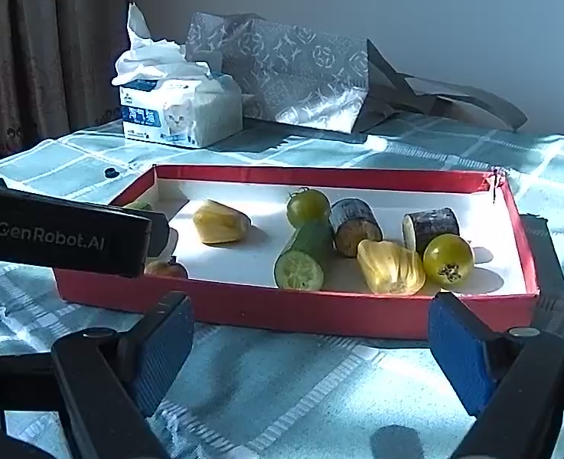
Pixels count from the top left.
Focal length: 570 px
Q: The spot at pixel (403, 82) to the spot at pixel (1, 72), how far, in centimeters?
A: 81.4 cm
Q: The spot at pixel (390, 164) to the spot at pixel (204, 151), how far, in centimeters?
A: 21.7 cm
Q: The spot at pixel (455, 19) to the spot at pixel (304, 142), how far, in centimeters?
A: 38.3 cm
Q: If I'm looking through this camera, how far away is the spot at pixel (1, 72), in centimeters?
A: 104.8 cm
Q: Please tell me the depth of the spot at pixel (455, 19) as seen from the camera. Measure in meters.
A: 0.845 m
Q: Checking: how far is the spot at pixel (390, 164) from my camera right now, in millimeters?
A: 601 mm
